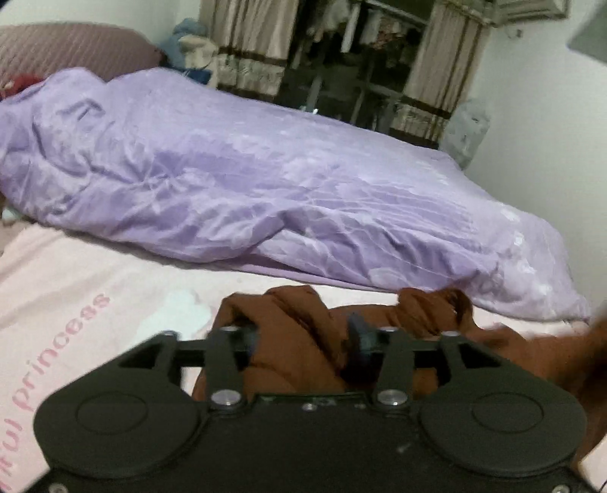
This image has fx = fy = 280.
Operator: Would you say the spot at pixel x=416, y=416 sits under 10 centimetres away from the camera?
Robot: yes
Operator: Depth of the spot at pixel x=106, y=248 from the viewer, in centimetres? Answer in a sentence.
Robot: From the look of it, the spot at pixel x=106, y=248 is 36.5 centimetres from the camera.
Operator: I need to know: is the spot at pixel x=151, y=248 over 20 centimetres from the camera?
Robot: yes
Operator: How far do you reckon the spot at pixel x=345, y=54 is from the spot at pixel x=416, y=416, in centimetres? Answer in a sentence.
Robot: The 3D distance between the spot at pixel x=345, y=54 and the spot at pixel x=416, y=416 comes to 309.9 centimetres.
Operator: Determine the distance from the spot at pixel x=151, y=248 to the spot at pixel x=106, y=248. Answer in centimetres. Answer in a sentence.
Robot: The actual distance between the spot at pixel x=151, y=248 and the spot at pixel x=106, y=248 is close to 9.3 centimetres.
